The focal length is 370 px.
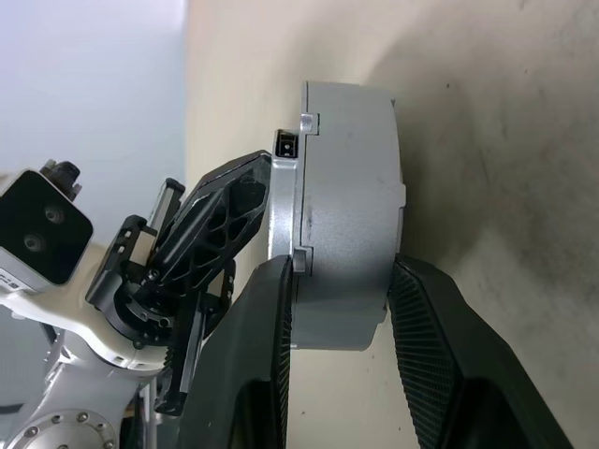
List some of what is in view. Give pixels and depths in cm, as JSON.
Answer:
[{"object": "motor housing", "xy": [345, 210], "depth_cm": 8.9}]

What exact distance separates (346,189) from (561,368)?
0.07 meters

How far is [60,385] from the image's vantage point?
0.21 meters

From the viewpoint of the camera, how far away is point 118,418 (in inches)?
8.66

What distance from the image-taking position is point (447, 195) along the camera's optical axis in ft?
0.39

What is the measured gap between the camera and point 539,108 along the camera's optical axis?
0.09 metres

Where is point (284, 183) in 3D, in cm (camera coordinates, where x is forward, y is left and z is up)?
(9.4, 0.3, 1.1)

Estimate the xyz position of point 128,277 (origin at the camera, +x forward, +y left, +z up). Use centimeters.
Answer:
(15.6, 7.0, -2.1)

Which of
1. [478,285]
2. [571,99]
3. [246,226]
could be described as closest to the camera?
[571,99]

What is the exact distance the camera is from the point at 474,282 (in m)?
0.11

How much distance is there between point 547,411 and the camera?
5.7 cm

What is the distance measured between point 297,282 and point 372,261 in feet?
0.06

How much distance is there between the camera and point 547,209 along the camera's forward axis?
8.9 cm

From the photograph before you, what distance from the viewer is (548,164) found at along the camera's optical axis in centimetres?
8.9

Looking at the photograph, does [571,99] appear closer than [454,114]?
Yes

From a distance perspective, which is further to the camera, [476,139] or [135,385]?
[135,385]

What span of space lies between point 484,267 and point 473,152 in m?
0.03

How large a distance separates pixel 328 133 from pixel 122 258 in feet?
0.36
